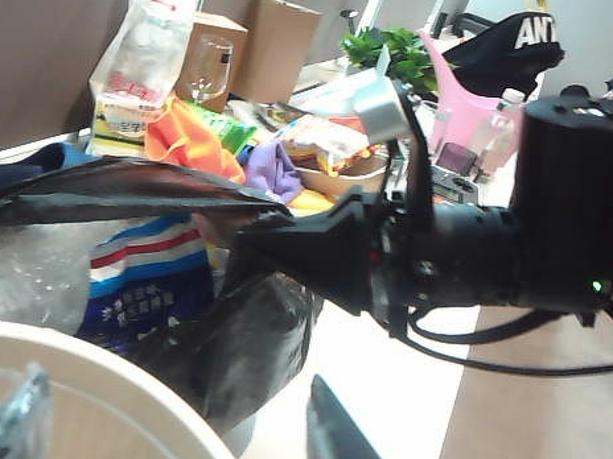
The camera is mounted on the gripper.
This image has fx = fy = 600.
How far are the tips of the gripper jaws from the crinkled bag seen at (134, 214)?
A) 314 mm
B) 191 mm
A) 314 mm
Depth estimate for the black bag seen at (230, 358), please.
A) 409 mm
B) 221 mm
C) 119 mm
A) 409 mm
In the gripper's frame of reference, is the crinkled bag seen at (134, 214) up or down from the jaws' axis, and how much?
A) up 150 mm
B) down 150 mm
B) down 150 mm
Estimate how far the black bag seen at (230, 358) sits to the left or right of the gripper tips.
right 4 mm
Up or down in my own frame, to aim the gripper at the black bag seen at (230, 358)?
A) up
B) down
B) down
